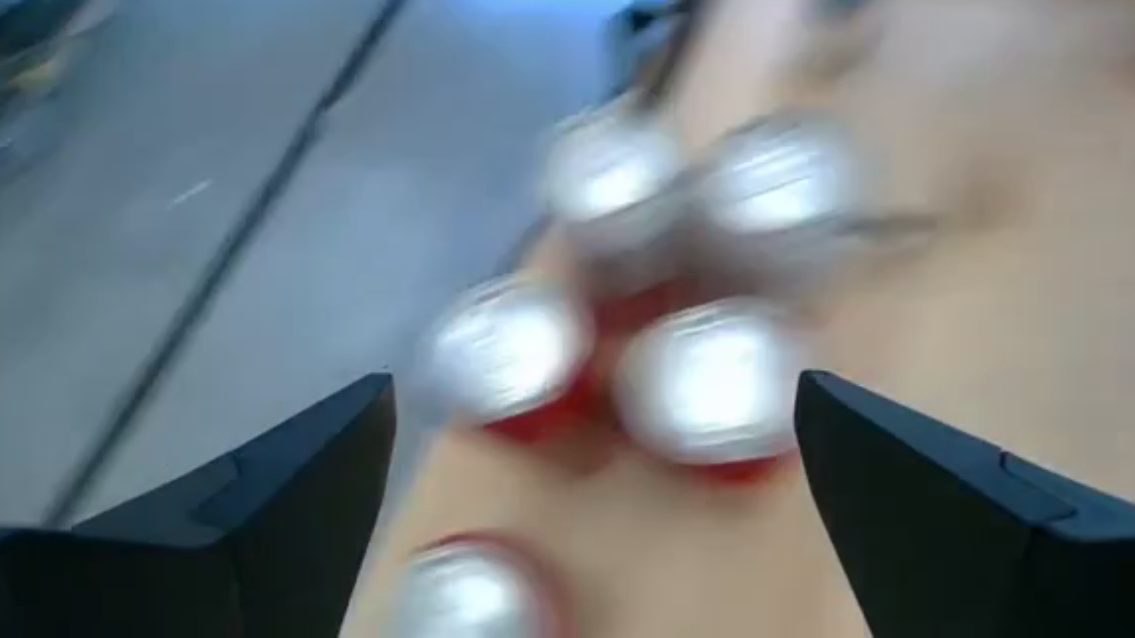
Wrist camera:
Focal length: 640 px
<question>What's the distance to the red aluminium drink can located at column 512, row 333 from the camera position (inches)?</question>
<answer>Estimated at 9.0 inches.</answer>
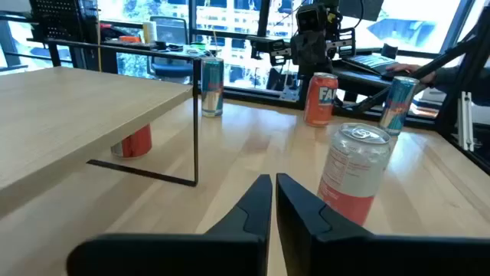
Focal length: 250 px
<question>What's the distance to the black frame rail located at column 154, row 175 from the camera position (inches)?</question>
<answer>Estimated at 14.7 inches.</answer>
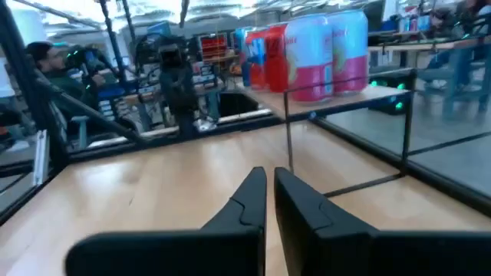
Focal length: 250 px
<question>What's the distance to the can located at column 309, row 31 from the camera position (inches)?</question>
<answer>Estimated at 13.2 inches.</answer>
